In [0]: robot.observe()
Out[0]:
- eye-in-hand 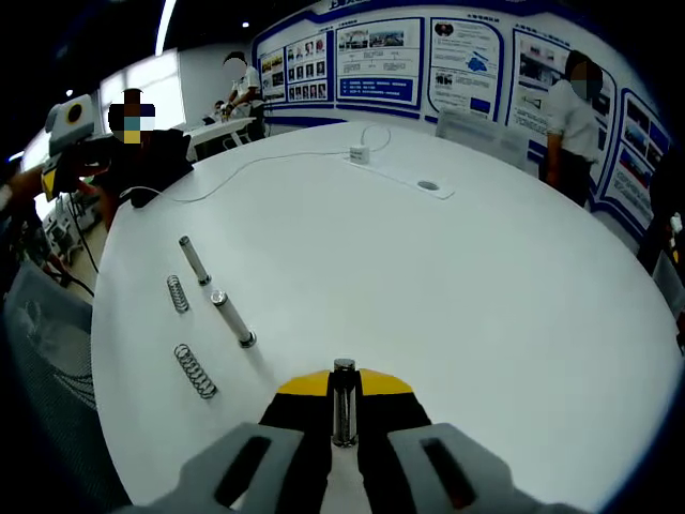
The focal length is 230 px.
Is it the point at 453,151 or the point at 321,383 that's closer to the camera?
Between the point at 453,151 and the point at 321,383, the one that comes first in depth is the point at 321,383.
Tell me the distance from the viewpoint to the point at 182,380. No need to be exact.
The z-distance from the camera to the point at 182,380 is 5 inches.
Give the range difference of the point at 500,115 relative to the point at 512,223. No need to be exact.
How much farther the point at 500,115 is than the point at 512,223 from the camera: 36 inches.
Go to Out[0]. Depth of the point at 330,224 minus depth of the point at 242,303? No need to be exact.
The point at 330,224 sits deeper in the scene than the point at 242,303, by 4 inches.
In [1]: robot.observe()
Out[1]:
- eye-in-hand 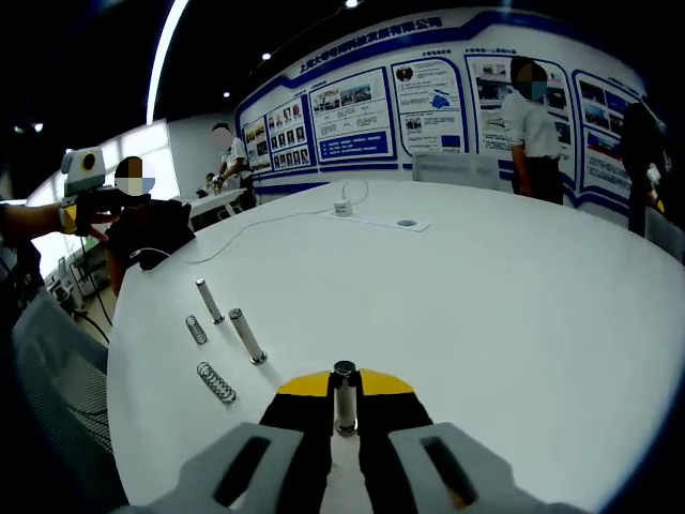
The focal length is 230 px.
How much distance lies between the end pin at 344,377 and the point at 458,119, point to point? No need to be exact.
Straight-line distance, the end pin at 344,377 to the point at 458,119: 86 inches.
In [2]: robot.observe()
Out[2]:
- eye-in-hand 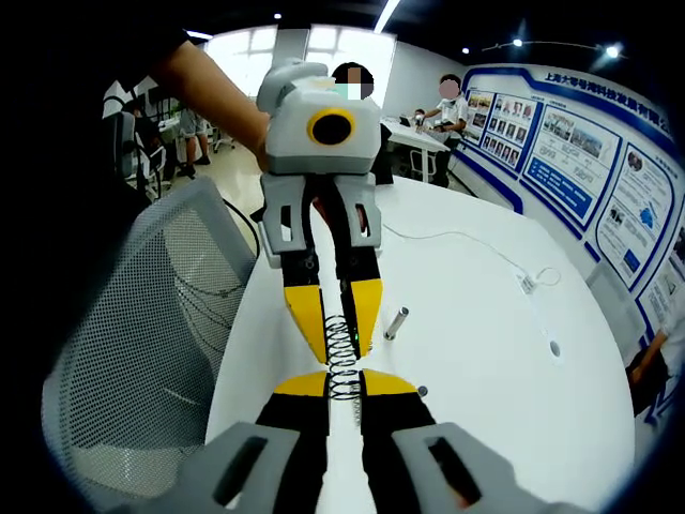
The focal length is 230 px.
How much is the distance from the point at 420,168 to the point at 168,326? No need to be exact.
The actual distance between the point at 420,168 and the point at 168,326 is close to 101 inches.
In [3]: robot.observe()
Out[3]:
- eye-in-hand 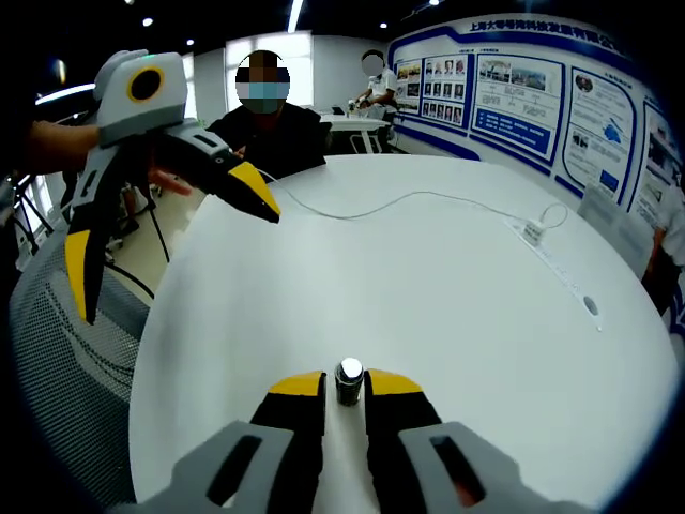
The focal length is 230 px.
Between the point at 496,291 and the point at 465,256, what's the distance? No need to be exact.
The point at 496,291 and the point at 465,256 are 3 inches apart.
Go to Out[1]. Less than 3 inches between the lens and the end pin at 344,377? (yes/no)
No.
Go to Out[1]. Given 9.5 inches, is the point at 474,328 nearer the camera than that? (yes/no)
Yes.
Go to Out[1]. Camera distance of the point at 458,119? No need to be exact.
The point at 458,119 lies at roughly 59 inches from the camera.
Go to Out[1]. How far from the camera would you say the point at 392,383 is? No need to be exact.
Seen from the camera, the point at 392,383 lies at a depth of 3 inches.
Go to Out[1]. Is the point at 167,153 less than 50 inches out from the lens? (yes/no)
No.
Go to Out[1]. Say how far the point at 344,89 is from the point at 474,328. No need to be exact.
The 3D distance between the point at 344,89 and the point at 474,328 comes to 109 inches.
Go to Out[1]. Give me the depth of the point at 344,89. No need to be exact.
The range from the camera to the point at 344,89 is 80 inches.
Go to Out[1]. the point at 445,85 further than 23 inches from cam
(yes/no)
Yes.
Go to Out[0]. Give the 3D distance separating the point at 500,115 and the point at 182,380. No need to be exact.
A string stretched from the point at 500,115 to the point at 182,380 would measure 87 inches.
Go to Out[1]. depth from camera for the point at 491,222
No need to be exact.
The camera is separated from the point at 491,222 by 17 inches.
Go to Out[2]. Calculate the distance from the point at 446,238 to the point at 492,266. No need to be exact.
distance from the point at 446,238 to the point at 492,266 is roughly 5 inches
